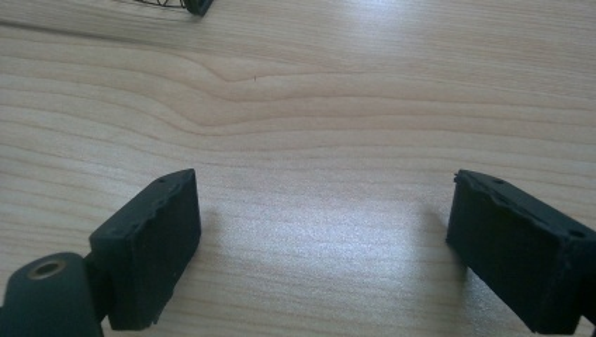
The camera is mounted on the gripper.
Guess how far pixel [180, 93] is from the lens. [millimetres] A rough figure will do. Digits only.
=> 132
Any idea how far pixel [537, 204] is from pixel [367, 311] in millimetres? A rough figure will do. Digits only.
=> 53
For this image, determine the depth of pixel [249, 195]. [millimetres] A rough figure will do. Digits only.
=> 109
